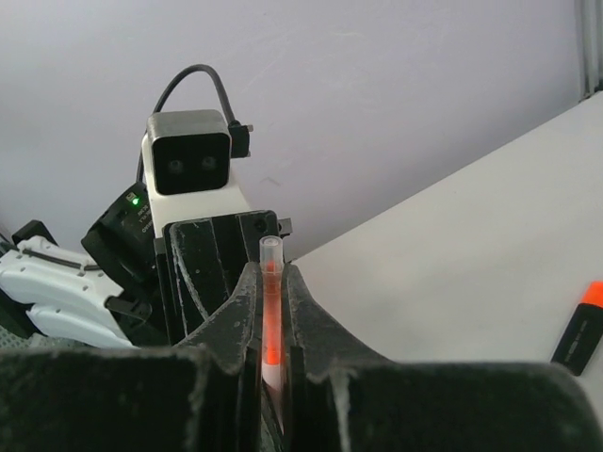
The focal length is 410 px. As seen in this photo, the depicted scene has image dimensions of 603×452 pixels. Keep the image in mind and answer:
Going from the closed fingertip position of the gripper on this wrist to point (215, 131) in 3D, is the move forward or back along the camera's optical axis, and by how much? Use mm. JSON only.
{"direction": "forward", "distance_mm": 59}

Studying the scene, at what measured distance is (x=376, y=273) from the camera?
1.898 feet

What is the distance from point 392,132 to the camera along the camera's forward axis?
0.708m

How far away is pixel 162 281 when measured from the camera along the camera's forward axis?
0.705 ft

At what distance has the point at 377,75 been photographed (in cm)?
65.5

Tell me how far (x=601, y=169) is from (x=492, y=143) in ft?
0.769

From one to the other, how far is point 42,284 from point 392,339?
0.380 m

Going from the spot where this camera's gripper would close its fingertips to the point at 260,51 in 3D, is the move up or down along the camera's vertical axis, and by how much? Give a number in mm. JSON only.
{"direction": "up", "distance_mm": 272}

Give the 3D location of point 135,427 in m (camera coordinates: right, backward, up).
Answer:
(-0.013, -0.030, -0.015)

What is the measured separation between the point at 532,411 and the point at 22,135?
67.5 centimetres

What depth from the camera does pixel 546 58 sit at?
0.724 meters

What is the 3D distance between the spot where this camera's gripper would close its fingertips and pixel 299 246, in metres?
0.615

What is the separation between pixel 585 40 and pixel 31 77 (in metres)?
0.881

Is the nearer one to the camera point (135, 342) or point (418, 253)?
point (135, 342)

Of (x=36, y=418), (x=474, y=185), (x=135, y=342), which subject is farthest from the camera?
(x=474, y=185)

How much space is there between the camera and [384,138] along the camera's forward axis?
70.9 cm

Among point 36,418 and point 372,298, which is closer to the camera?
point 36,418

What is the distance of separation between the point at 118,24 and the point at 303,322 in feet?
1.882

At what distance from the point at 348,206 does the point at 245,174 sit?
0.201 meters

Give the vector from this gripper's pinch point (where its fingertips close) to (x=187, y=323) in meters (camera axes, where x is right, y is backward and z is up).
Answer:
(-0.047, -0.050, -0.032)

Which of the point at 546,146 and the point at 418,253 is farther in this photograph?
the point at 546,146

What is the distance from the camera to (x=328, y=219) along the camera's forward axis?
75.2cm

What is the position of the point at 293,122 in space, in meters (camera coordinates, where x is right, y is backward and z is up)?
(-0.014, -0.653, 0.165)

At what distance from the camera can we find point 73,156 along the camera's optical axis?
0.580 m

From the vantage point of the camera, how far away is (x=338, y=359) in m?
0.072

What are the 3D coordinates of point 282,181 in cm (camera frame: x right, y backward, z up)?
(-3.4, -69.4, 7.6)

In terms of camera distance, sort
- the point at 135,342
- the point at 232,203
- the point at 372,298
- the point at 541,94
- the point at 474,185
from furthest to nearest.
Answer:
1. the point at 541,94
2. the point at 474,185
3. the point at 372,298
4. the point at 135,342
5. the point at 232,203
